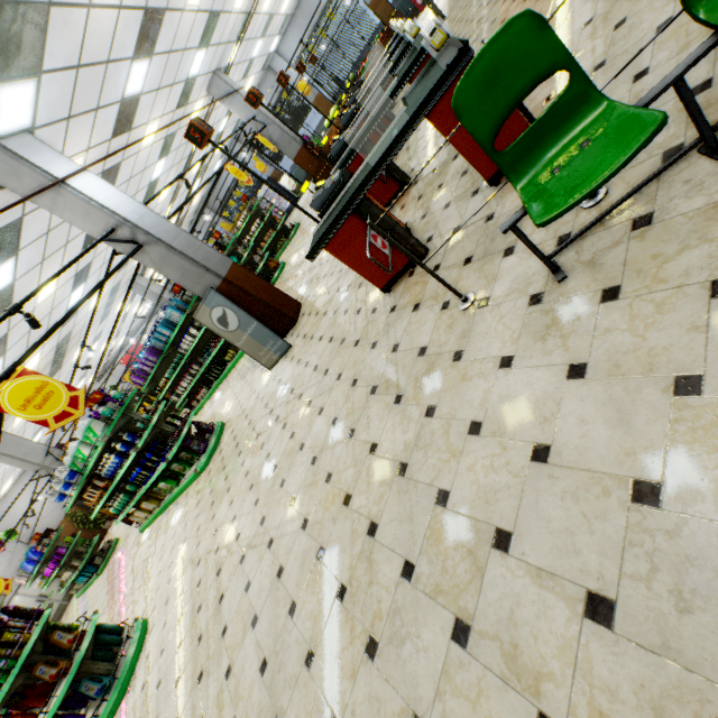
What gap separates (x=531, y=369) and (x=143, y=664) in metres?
6.20

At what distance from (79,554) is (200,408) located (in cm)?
696

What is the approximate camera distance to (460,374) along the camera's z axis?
96.4 inches

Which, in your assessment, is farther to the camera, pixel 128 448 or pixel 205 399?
pixel 205 399

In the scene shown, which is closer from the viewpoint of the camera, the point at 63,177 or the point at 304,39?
the point at 63,177

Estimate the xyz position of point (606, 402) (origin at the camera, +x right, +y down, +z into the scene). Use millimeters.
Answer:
(1089, 190, 1580)

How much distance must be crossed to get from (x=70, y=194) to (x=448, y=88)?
5864 mm

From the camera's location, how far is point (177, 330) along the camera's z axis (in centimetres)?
1031

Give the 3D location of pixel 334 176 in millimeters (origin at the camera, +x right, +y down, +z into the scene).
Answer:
(-273, -2065, 4066)

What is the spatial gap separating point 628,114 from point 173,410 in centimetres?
2041

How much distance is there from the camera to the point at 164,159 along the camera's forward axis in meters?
12.2

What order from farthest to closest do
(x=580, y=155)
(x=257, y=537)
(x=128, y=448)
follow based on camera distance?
1. (x=128, y=448)
2. (x=257, y=537)
3. (x=580, y=155)

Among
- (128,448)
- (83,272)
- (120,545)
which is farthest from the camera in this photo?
(120,545)

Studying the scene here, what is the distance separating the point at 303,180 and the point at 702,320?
84.2 feet

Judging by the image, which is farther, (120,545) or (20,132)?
(120,545)

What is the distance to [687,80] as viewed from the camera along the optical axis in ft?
6.85

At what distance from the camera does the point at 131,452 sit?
23.8 feet

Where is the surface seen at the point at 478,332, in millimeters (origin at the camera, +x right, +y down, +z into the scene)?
(835, -184, 2508)

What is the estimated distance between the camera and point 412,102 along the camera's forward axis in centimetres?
328

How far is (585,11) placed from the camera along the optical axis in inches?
140

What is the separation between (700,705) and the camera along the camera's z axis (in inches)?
38.9

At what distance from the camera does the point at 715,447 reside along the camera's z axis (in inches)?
48.0

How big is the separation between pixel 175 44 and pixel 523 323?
10.9m
